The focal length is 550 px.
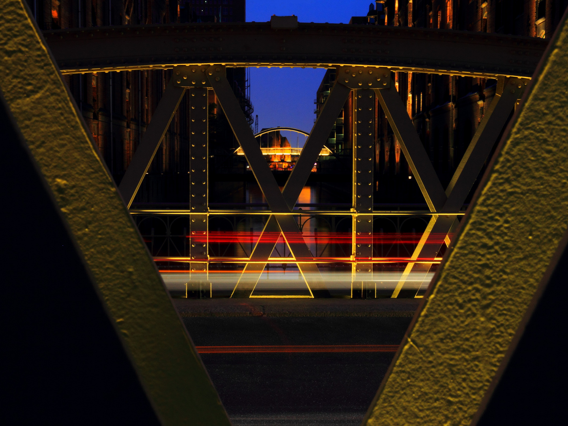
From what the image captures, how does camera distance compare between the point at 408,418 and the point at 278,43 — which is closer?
the point at 408,418

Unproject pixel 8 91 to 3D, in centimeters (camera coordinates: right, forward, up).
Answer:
(-51, 101, 22)

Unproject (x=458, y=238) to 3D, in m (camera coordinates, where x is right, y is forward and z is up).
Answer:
(0.31, 0.99, -0.04)

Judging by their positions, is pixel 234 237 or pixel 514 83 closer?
pixel 514 83

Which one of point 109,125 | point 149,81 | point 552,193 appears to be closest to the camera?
point 552,193

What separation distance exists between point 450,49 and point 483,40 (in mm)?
452

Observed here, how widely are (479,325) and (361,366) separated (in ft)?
16.7

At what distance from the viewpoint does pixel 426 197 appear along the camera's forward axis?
334 inches

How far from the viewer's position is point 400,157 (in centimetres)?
5112

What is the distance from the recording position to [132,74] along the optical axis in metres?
39.0

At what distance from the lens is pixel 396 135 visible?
822 cm

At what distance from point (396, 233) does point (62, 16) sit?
74.9 feet

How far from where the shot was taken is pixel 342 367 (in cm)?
583

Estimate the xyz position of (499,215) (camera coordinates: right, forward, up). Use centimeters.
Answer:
(38, 98, 0)

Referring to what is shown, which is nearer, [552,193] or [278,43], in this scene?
[552,193]

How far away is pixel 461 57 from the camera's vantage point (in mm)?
7731

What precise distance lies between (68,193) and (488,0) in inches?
1278

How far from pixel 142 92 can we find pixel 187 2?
24.5 meters

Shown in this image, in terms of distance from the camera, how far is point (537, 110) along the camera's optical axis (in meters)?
0.98

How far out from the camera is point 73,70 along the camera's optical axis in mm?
7480

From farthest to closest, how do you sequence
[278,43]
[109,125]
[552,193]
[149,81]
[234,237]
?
[149,81]
[109,125]
[234,237]
[278,43]
[552,193]

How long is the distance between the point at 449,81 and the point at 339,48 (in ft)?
102

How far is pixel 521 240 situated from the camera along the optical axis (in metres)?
0.98
